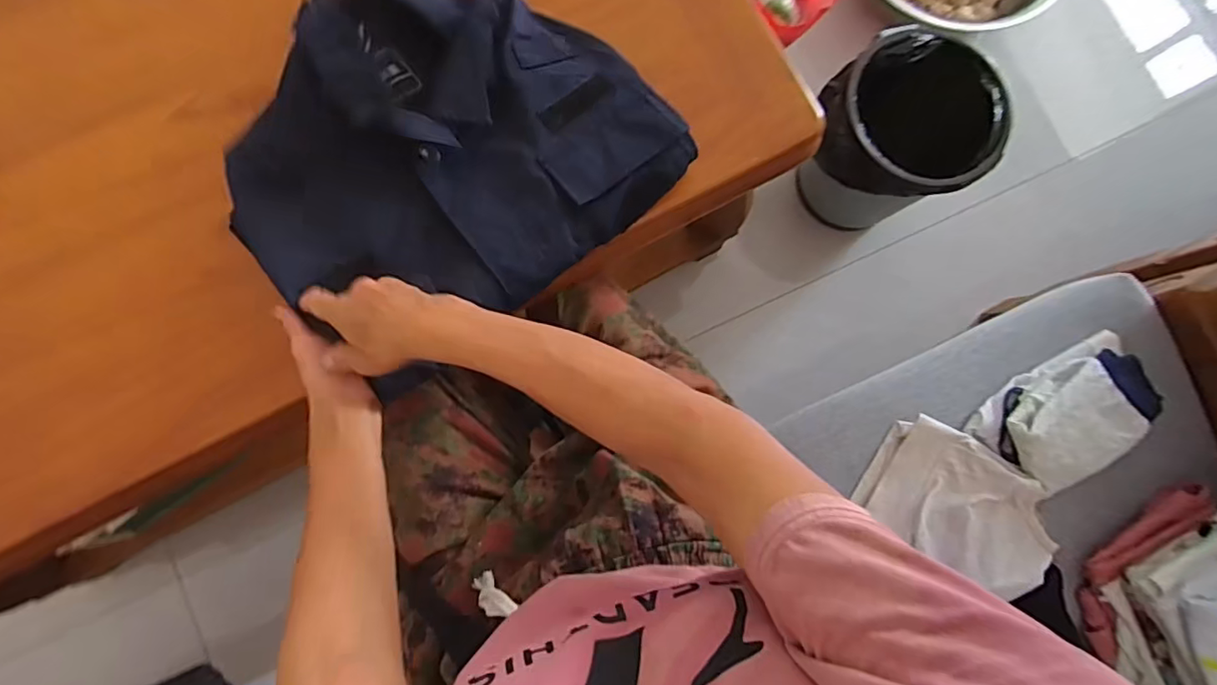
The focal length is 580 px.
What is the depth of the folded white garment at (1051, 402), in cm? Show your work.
Endpoints: (995, 452), (1142, 364)
Physical size ≈ 16.5 cm
Size in pixels = √((1142 - 995)² + (452 - 364)²) = 171 px
Distance from the camera = focal length × physical size / size in pixels = 580 × 16.5 / 171 = 56.0 cm
